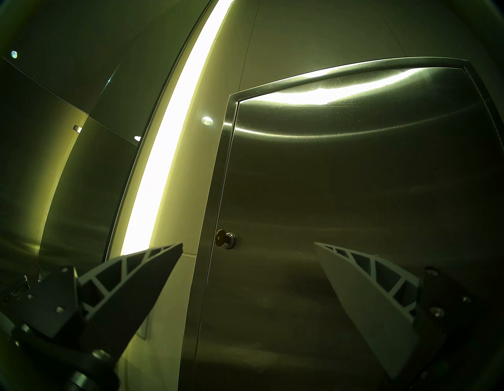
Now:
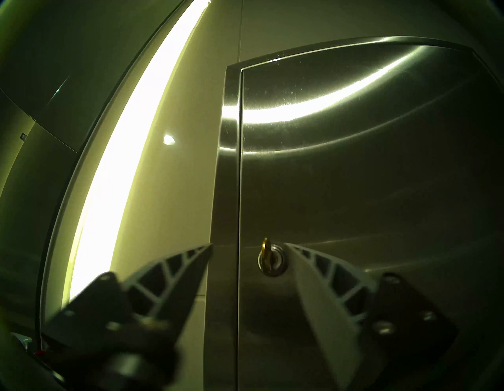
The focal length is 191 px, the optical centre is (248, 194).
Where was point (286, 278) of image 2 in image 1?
[234, 251]
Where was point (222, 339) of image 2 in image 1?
[200, 277]
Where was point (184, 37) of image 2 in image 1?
[206, 50]
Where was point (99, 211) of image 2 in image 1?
[145, 201]
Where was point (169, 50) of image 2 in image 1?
[192, 67]
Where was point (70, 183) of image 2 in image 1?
[127, 185]
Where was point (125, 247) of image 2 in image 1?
[160, 224]
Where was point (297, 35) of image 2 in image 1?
[288, 61]
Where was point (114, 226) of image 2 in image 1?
[154, 211]
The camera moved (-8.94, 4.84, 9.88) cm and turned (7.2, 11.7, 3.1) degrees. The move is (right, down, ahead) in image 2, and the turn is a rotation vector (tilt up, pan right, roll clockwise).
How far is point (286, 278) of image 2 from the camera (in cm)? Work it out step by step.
In image 1: (234, 251)
Lens distortion: small
Corrected for the turn = (234, 251) rotated by (-7.2, -11.7, -3.1) degrees = (196, 283)
Parallax in x = 196 − 286 = -90 px
Pixels from centre = 196 − 248 = -52 px
Depth = (focal length × move right − pixels from centre × move ahead) ÷ parallax = (191 × (-8.94) − (-52) × 9.88) ÷ (-90) = (-1707.54 − (-513.76)) ÷ (-90) = -1193.78 ÷ (-90) = 13.3 cm
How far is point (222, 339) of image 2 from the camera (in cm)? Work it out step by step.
In image 1: (200, 277)
Lens distortion: too large to triangulate
Estimated depth ≈ 12.4 cm
